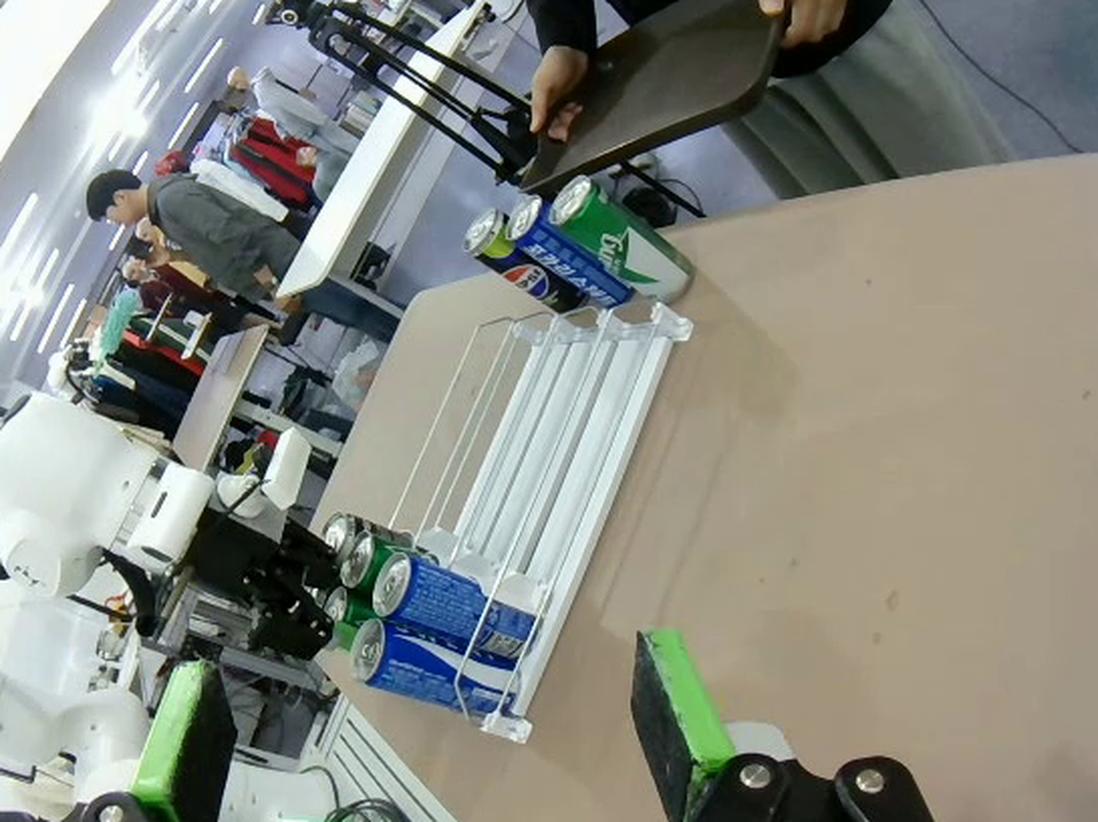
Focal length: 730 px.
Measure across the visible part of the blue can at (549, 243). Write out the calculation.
Actual size ≈ 13.6 cm
Edge pixels: (513, 207), (612, 305)
Apparent size = √((612 − 513)² + (305 − 207)²) = 139 px
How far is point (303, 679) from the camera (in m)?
2.95
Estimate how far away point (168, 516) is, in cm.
50.0
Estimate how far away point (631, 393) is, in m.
0.62
